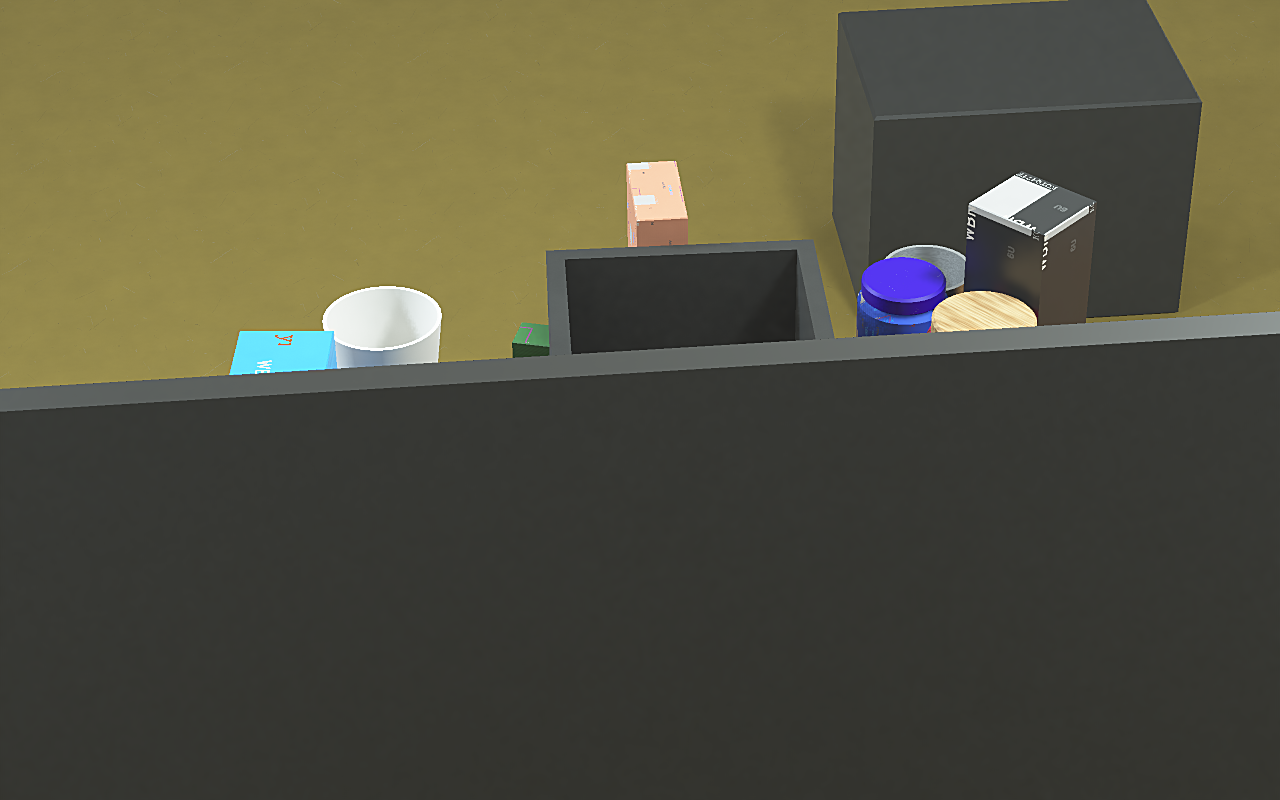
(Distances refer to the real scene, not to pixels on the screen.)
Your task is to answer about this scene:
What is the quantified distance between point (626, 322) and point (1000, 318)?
27.9 cm

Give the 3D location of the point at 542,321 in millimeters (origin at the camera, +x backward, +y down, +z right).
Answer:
(-3742, -106, -132)

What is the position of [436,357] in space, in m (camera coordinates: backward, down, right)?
(-2.093, -0.032, -0.154)

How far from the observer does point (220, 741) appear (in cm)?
146.5

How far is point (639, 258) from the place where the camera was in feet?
6.71

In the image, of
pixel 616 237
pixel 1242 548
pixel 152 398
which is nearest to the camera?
pixel 152 398

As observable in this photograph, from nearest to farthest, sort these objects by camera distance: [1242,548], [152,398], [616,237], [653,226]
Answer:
[152,398], [1242,548], [653,226], [616,237]

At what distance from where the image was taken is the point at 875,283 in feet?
6.87

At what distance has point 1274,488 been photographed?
1.43m

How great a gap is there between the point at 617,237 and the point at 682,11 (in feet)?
2.37

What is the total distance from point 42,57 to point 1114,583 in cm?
324.8

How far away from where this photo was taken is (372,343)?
2.14m

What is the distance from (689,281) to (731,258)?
0.120 ft

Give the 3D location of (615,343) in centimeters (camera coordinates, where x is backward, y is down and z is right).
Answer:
(-208.6, -4.3, -1.9)

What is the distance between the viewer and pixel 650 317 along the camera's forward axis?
2.08m

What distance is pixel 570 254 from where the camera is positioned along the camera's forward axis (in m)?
2.05

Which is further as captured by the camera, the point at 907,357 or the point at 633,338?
the point at 633,338

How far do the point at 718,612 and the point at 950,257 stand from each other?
81.1 cm

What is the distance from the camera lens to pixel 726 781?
1.51 metres

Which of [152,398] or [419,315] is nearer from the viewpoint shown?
[152,398]

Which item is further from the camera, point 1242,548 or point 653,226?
point 653,226

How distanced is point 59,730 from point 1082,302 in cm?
94.5

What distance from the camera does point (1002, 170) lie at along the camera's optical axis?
358.3 centimetres
